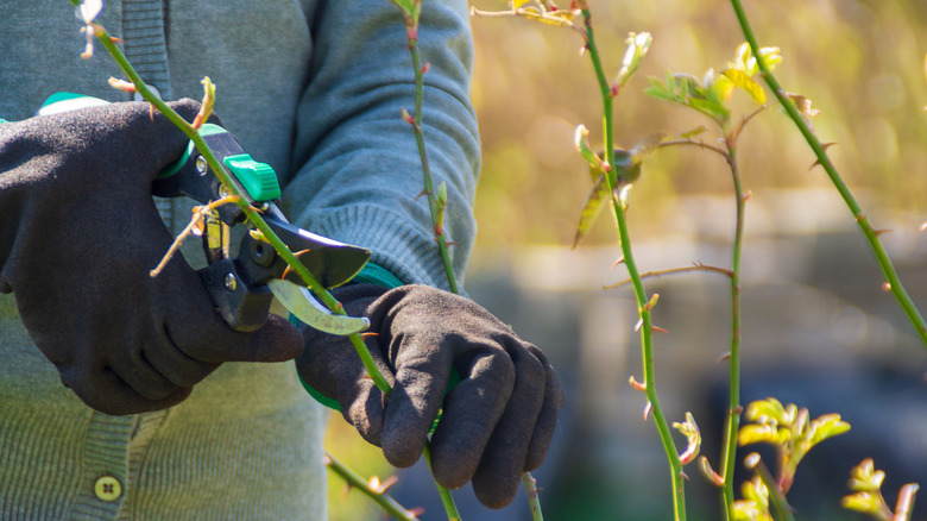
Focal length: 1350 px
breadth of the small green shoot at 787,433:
2 inches
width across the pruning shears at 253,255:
2 inches
